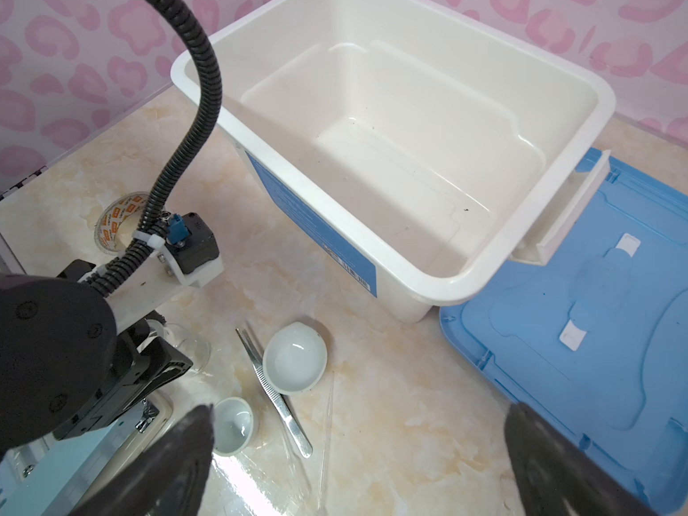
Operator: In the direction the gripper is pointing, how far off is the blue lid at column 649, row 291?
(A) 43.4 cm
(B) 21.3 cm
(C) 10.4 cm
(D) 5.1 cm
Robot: B
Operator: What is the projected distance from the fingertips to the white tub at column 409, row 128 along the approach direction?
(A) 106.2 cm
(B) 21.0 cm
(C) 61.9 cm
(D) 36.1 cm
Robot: D
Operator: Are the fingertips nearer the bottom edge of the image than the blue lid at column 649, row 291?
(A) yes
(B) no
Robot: A
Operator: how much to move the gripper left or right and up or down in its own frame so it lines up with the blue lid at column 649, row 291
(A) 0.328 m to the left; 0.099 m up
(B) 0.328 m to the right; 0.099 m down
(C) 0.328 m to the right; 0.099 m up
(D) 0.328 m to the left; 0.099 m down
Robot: B
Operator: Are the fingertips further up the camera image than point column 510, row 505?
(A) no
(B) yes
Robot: B
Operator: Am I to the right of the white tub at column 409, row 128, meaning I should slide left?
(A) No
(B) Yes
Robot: A
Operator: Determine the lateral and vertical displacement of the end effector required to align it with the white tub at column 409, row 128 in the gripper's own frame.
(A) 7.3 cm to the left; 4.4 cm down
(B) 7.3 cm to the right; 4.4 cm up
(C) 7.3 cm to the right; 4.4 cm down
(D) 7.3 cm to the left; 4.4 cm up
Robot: B
